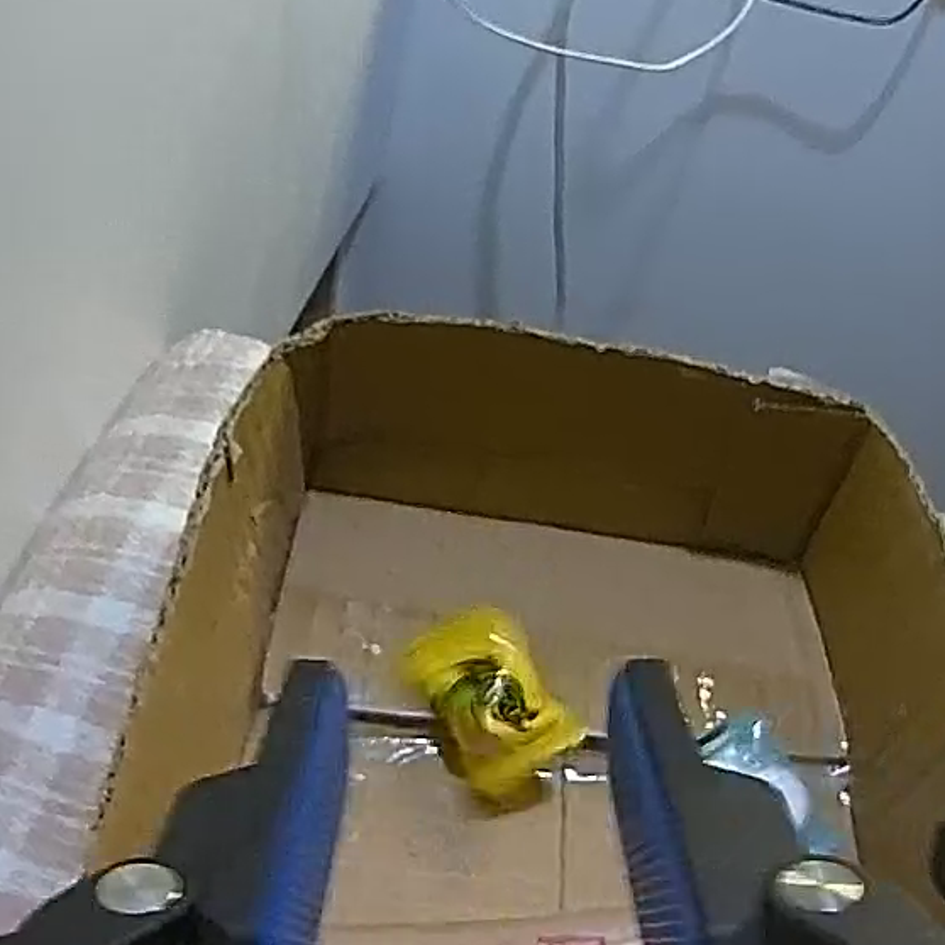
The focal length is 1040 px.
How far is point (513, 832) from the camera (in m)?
0.227
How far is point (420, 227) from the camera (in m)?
0.780
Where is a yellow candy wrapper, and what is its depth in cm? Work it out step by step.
Pixel: (475, 669)
Opposite edges: (443, 738), (539, 678)
Size in pixels = sqrt((539 - 443)^2 + (738 - 678)^2) = 113 px
Physical size: about 2.7 cm
Distance = focal length * physical size / size in pixels = 1040 * 2.7 / 113 = 24.8 cm
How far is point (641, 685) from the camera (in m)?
0.113
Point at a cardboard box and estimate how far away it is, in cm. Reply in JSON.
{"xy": [718, 524], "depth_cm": 30.6}
